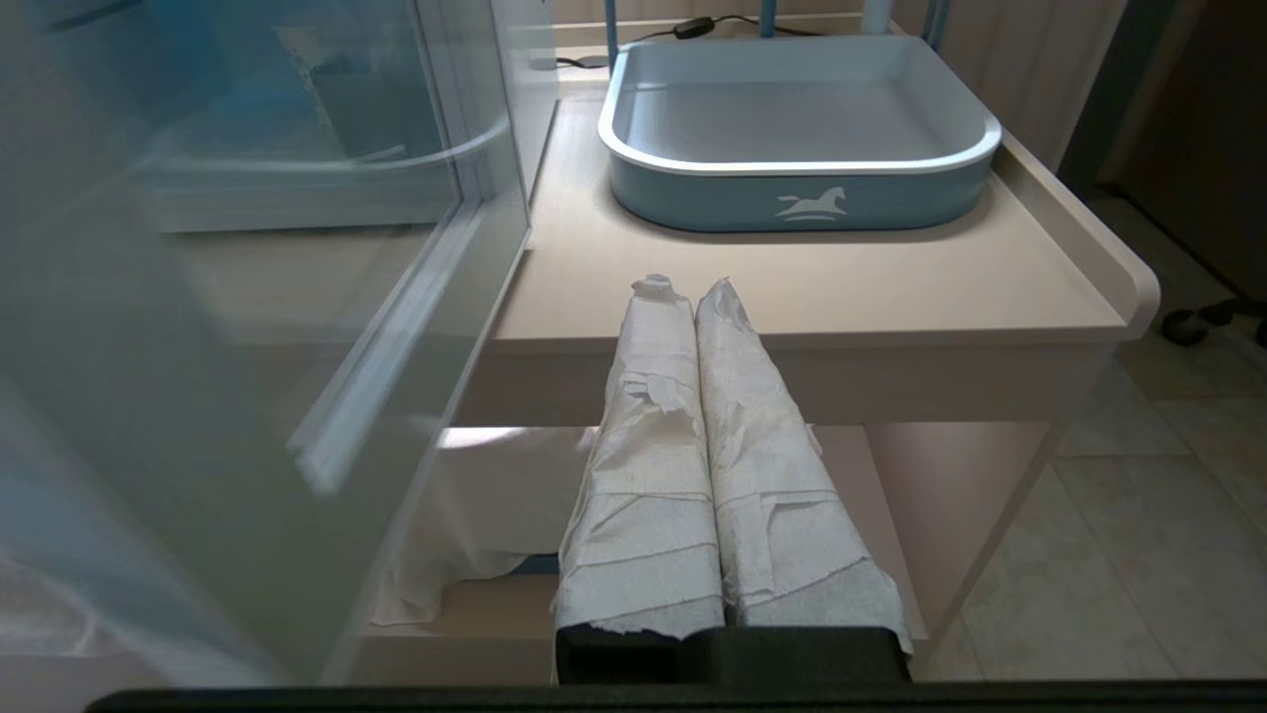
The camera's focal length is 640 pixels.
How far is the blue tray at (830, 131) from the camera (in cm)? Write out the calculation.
Physical size ≈ 33.5 cm
Edges: (601, 138), (1000, 127)
Apparent size = √((1000 − 601)² + (138 − 127)²) = 399 px
Distance from the camera = focal length × physical size ÷ apparent size = 640 × 33.5 ÷ 399 = 53.7 cm
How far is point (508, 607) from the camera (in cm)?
83.0
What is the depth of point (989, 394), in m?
0.489
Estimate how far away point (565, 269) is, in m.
0.507
